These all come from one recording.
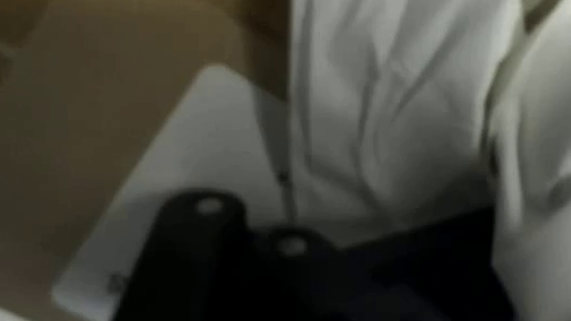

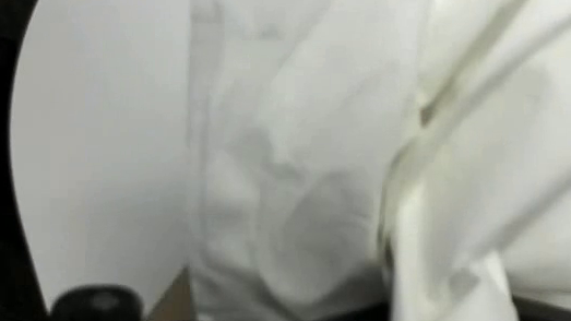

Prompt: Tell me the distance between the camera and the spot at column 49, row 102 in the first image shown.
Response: About 5.2 inches from the camera.

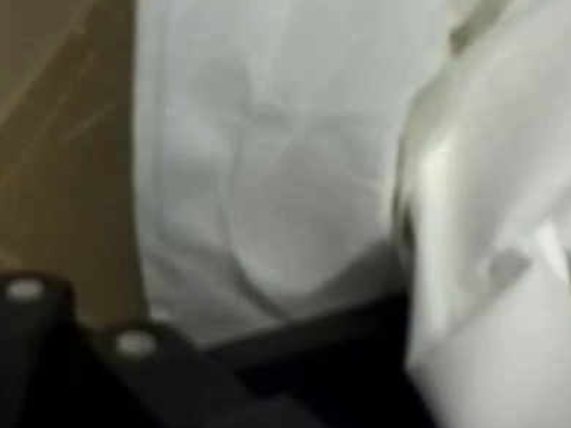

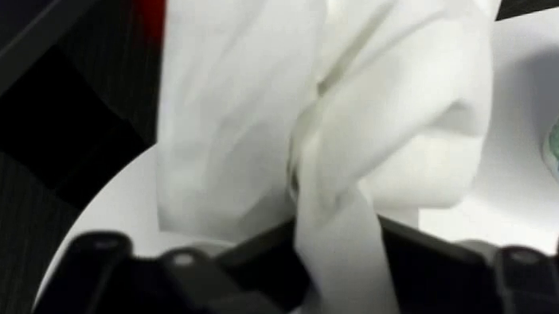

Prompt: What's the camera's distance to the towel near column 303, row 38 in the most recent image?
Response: Somewhere near 4.9 inches.

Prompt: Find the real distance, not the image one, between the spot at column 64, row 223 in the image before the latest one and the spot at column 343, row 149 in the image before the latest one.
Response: ~2.9 inches

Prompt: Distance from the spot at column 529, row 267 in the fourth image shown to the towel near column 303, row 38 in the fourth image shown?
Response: I'd say 2.5 inches.

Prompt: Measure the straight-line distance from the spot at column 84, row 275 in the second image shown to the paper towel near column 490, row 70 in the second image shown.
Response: approx 7.2 inches

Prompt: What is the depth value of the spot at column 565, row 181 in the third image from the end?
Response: 5.0 inches.

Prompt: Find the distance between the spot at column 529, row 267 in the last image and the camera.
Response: 4.7 inches from the camera.

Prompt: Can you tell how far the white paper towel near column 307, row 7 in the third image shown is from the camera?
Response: Approximately 4.9 inches.

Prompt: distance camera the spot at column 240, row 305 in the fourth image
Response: Around 3.7 inches.

